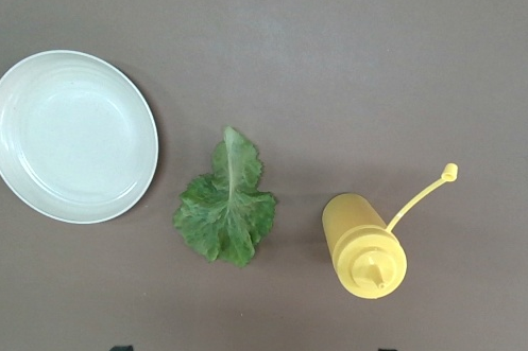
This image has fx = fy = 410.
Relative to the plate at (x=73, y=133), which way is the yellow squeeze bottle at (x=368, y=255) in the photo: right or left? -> right
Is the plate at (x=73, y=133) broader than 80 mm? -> yep
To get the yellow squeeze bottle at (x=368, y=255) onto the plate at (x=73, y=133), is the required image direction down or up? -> up
